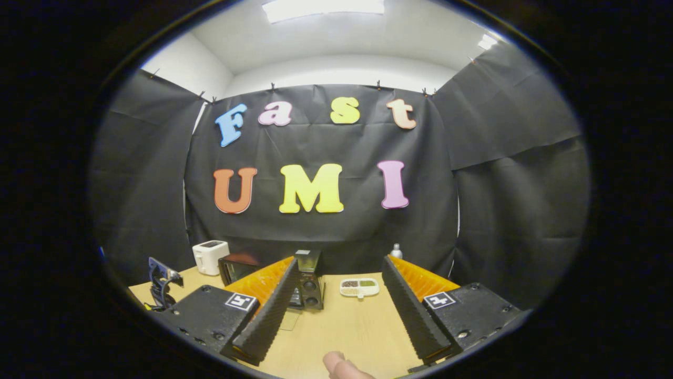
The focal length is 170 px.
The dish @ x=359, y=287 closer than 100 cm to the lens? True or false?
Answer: True.
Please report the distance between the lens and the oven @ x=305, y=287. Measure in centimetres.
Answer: About 41.4 cm.
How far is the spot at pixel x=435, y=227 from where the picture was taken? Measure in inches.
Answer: About 33.9 in.
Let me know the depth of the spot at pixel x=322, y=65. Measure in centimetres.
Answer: About 121.1 cm.
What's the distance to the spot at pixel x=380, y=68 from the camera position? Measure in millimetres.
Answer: About 1163 mm.
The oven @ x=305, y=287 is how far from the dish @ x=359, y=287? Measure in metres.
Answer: About 0.294 m.
